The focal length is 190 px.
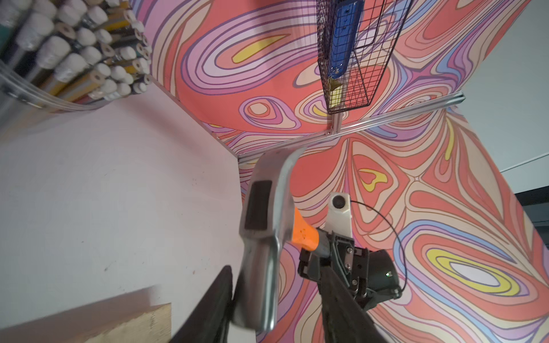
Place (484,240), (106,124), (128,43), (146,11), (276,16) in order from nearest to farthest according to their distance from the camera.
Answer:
(128,43) → (106,124) → (146,11) → (276,16) → (484,240)

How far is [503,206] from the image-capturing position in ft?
2.080

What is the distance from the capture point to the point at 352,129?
0.827 m

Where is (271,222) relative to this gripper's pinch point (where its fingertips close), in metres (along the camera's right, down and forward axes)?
(-0.002, -0.027, -0.008)

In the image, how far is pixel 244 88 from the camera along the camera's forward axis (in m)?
0.558

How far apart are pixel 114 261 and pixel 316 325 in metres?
0.661

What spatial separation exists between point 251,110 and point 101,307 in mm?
550

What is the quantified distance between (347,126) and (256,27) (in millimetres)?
552

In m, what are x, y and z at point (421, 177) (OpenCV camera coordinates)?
(0.548, 0.031, 0.720)

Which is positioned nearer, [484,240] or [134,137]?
[134,137]

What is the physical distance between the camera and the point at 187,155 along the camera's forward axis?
492mm

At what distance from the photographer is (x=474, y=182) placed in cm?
67.3

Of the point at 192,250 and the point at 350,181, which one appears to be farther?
the point at 350,181

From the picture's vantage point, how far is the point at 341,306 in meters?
0.068

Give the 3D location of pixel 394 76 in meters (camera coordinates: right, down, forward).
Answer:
(0.393, -0.284, 0.633)

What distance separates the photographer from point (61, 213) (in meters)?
0.224

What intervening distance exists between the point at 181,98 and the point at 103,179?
32.9 cm

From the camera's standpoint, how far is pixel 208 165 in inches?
23.03

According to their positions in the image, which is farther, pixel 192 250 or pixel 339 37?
pixel 192 250

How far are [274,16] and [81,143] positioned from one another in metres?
0.402

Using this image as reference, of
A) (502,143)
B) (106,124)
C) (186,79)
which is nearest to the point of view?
(106,124)

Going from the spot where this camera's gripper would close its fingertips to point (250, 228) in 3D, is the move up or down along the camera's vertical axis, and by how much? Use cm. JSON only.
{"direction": "up", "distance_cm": 2.4}

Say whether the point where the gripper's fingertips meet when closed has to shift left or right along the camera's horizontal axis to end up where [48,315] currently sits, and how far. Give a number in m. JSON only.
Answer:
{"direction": "left", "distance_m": 0.232}

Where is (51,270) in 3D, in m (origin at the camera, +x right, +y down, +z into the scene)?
(-0.239, 0.101, 0.204)

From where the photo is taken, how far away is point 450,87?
0.733 metres

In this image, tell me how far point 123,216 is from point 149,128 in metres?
0.175

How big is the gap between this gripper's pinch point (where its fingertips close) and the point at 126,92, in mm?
143
